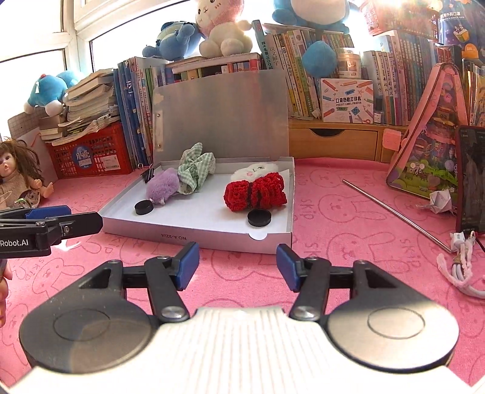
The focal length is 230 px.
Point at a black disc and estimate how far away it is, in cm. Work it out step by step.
Pixel: (258, 218)
Opposite edges: (247, 218), (271, 218)
Apparent size = 271 - 247 = 24 px
Actual size ≈ 3.3 cm
Depth = focal length × actual size / apparent size = 230 × 3.3 / 24 = 31.6 cm
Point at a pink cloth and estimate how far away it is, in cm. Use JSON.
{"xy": [339, 226], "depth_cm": 28.6}
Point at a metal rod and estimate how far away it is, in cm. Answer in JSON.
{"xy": [401, 216], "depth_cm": 27.3}
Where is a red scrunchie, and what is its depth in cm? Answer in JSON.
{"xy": [265, 193], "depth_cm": 31.4}
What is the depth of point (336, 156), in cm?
45.2
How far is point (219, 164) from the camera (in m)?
0.46
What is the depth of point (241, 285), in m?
0.22
